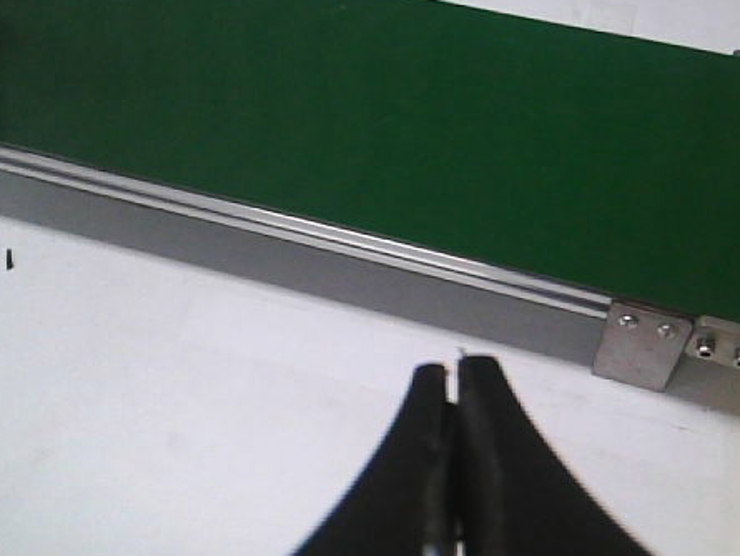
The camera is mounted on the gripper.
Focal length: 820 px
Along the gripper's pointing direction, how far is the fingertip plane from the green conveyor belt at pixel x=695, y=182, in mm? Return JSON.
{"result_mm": 246}

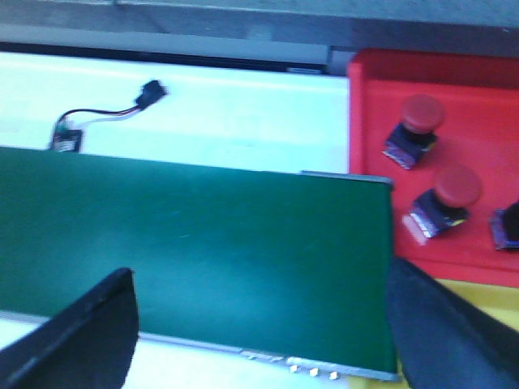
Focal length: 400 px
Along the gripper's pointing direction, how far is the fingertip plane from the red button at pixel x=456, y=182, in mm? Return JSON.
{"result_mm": 209}

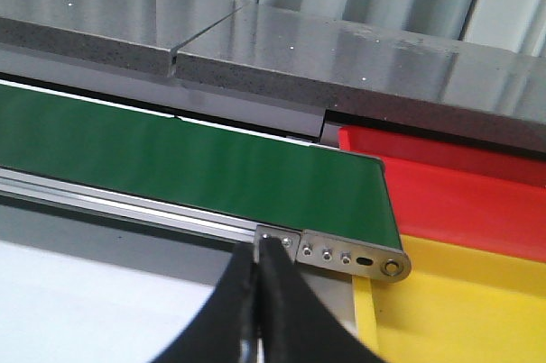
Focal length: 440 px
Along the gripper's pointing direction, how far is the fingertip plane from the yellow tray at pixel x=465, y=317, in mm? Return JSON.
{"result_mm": 200}

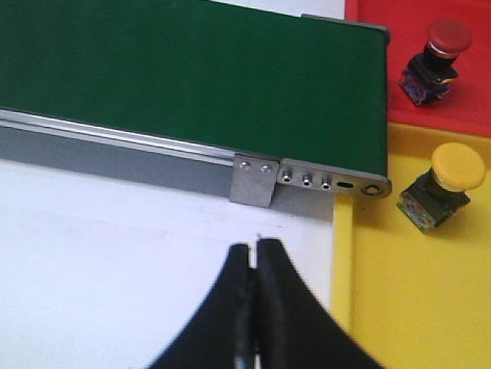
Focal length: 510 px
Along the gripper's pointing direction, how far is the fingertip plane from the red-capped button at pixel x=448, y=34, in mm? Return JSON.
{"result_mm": 342}

